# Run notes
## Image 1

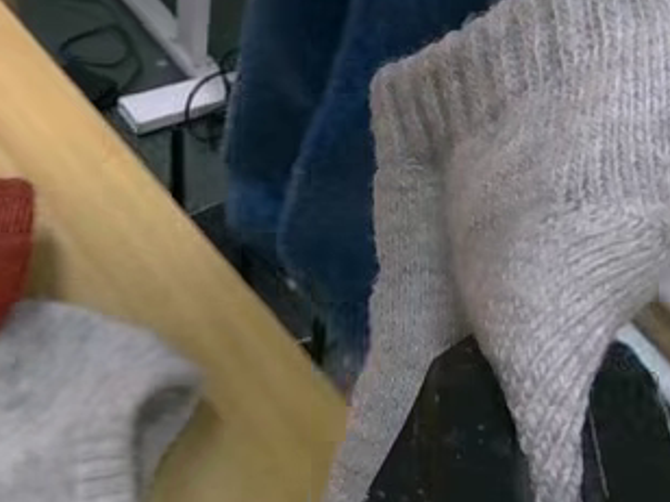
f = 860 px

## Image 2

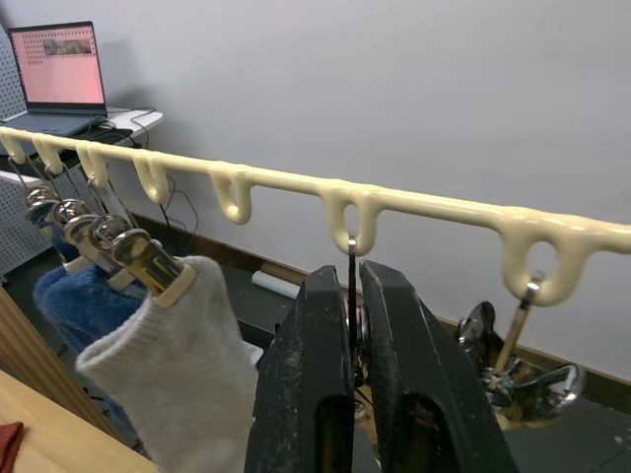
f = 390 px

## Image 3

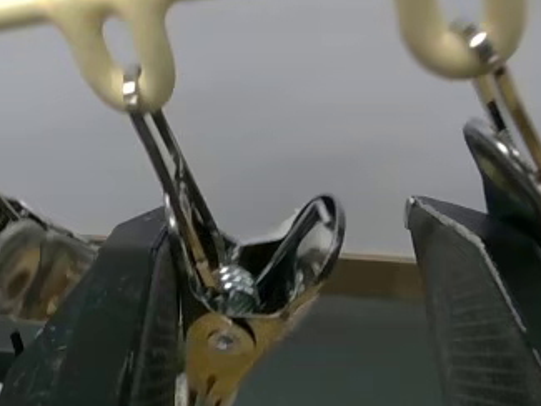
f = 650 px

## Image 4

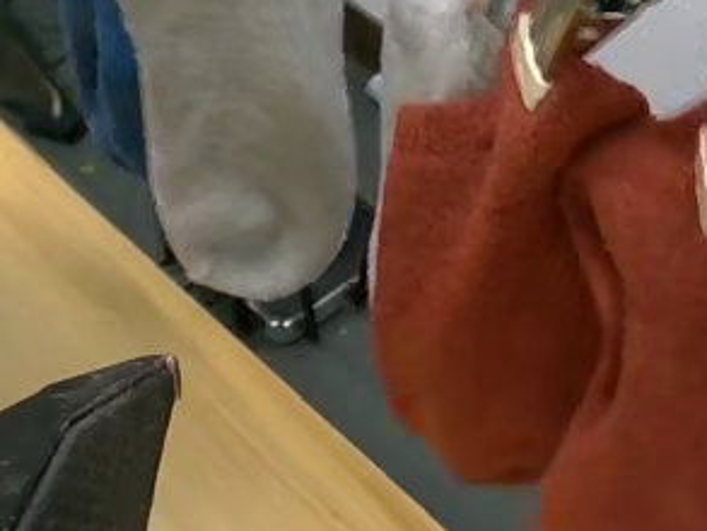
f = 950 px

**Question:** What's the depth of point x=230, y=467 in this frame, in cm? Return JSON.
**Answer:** {"value_cm": 35.4}

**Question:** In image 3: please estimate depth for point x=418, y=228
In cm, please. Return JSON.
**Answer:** {"value_cm": 9.4}

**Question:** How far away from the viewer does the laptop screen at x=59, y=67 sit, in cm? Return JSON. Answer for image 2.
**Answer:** {"value_cm": 102.8}

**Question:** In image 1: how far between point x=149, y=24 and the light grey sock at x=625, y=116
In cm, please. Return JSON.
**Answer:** {"value_cm": 131.0}

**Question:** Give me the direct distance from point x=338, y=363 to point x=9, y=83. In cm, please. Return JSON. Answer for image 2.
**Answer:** {"value_cm": 154.8}

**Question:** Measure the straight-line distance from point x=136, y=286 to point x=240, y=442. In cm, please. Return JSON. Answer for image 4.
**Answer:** {"value_cm": 9.1}

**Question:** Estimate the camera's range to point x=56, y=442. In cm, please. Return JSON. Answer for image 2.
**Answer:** {"value_cm": 31.3}

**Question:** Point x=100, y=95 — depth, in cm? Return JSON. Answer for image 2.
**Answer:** {"value_cm": 100.7}

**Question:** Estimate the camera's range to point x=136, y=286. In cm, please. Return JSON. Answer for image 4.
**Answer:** {"value_cm": 41.1}

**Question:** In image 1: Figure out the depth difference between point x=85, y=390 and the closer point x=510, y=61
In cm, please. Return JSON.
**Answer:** {"value_cm": 13.7}

